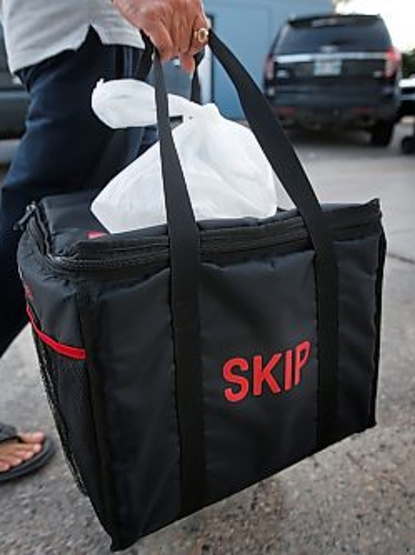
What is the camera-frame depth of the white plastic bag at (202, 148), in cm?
79.3
